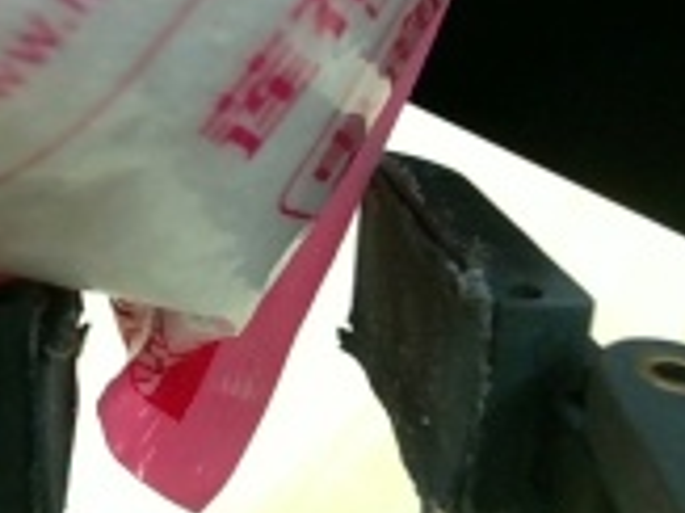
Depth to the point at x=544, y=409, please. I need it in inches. ~3.2 inches
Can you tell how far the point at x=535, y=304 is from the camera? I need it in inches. ~3.1 inches
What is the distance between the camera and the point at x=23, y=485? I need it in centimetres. ~7.7 centimetres
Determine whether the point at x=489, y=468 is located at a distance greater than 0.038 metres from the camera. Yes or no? Yes
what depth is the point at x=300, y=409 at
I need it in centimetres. ~21.5 centimetres
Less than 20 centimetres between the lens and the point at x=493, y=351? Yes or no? Yes
